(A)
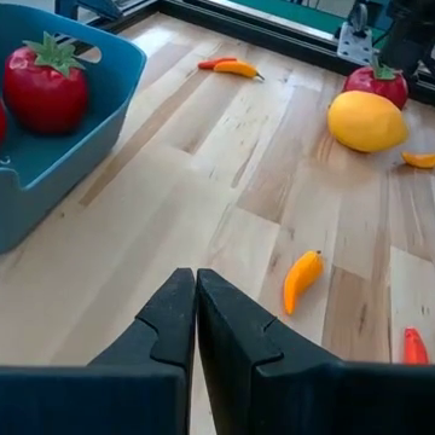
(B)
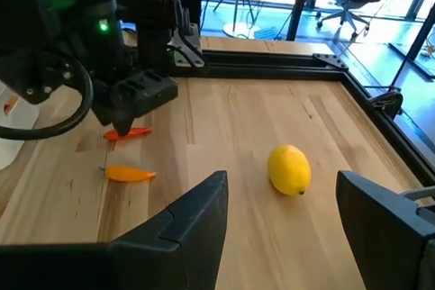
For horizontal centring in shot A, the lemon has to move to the left.
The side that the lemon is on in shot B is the right.
